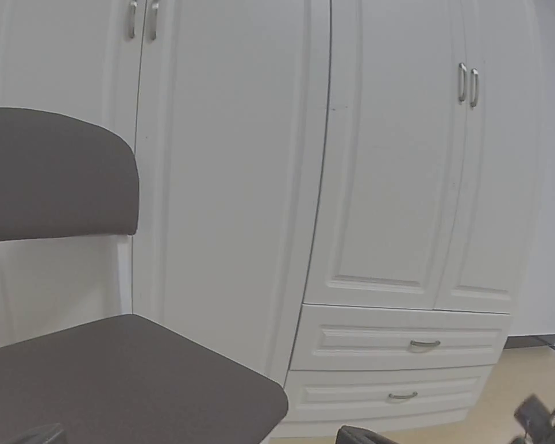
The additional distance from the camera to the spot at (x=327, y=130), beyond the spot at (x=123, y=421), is 0.434 m.
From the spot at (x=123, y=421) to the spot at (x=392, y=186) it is 0.712 m.
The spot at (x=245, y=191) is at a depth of 0.640 m.
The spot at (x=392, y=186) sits 0.724 m from the camera.
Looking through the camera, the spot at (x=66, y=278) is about 0.555 m away.
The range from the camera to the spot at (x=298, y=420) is 0.752 m.
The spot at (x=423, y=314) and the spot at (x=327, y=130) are 0.540 m apart.
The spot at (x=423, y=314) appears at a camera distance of 0.787 m.
